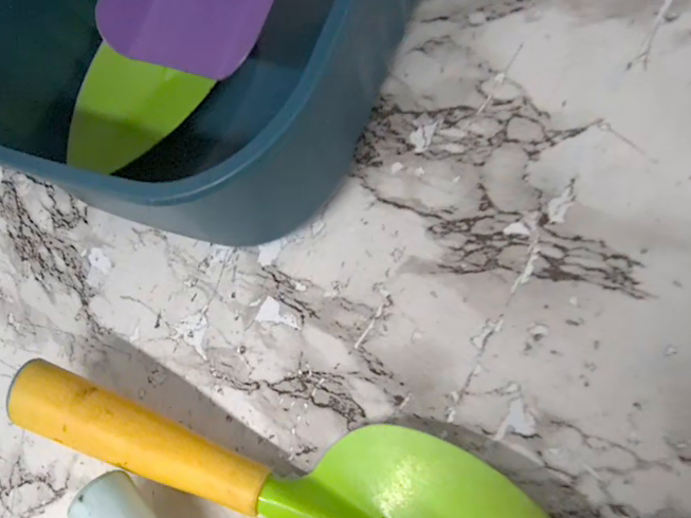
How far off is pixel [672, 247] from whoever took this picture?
0.238 meters

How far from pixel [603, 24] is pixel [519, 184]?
0.057 meters

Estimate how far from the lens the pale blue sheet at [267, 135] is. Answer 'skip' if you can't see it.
skip

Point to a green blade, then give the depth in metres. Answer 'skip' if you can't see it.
[133, 103], 0.308 meters

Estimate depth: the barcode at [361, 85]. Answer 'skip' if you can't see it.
skip

